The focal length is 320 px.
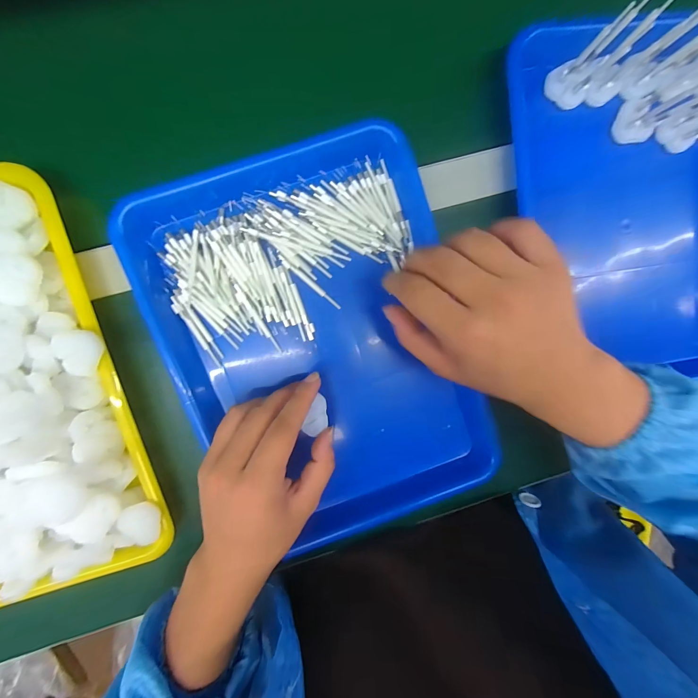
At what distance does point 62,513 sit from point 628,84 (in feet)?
1.977

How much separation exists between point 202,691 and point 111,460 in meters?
0.187

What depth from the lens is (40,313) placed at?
24.6 centimetres

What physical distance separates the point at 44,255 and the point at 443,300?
30.4 cm

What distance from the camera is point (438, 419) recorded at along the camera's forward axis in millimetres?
320

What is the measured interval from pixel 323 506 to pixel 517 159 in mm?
357

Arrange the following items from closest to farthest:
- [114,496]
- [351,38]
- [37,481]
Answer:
[37,481], [114,496], [351,38]

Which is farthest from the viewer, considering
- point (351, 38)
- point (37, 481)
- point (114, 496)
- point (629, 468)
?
point (351, 38)

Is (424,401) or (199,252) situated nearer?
(199,252)

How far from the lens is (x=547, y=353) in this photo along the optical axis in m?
0.198

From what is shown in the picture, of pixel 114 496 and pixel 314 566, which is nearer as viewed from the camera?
pixel 114 496

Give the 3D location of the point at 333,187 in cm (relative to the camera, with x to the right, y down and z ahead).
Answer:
(-1.3, -14.1, 27.8)

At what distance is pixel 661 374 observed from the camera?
227mm

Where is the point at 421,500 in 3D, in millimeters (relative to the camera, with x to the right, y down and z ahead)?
(73, 152, 318)

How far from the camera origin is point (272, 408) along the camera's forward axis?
0.811 feet

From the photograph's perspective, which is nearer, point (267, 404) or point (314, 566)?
point (267, 404)

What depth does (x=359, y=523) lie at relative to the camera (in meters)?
0.314

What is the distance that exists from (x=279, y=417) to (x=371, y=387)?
11.4 centimetres

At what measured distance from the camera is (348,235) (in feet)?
0.912

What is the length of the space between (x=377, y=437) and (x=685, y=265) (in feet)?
1.255

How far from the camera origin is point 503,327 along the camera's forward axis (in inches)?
7.43

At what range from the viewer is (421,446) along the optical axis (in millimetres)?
325

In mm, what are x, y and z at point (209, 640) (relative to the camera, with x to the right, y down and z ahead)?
(-101, 211, 230)
